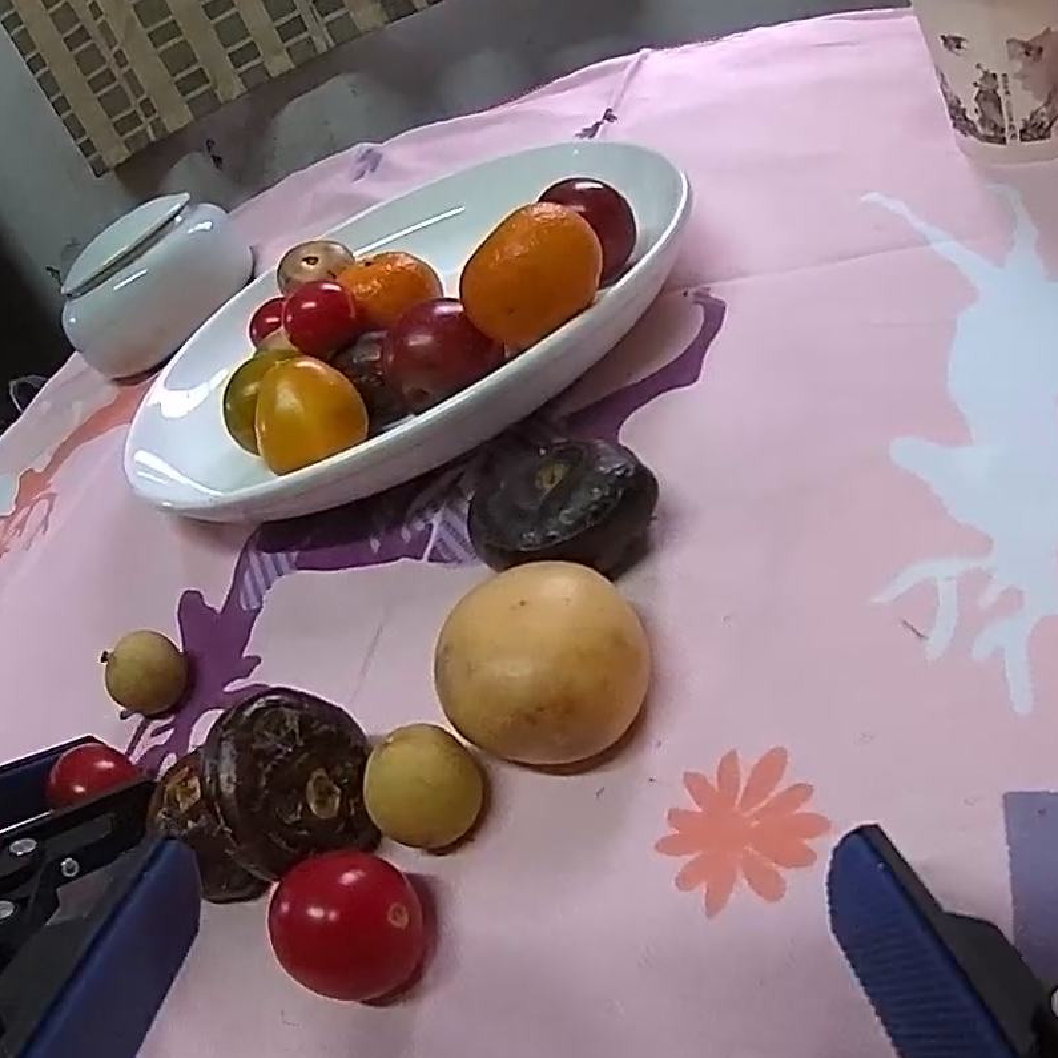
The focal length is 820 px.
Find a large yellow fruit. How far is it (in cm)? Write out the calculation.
Pixel: (540, 659)
Opposite edges: (435, 664), (651, 664)
Apparent size = 651 - 435 = 216 px
Real size: about 4.5 cm
Distance from the camera = focal length * real size / apparent size = 820 * 4.5 / 216 = 17.1 cm
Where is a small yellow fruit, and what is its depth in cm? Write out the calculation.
Pixel: (422, 791)
Opposite edges: (378, 744), (468, 833)
Apparent size = sqrt((468 - 378)^2 + (833 - 744)^2) = 127 px
Real size: about 2.6 cm
Distance from the camera = focal length * real size / apparent size = 820 * 2.6 / 127 = 16.8 cm
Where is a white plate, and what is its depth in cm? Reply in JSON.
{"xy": [185, 461], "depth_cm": 32.0}
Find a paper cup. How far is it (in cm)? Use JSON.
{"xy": [992, 9], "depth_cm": 19.9}
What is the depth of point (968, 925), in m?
0.081
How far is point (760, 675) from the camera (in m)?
0.167
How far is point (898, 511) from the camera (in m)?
0.176
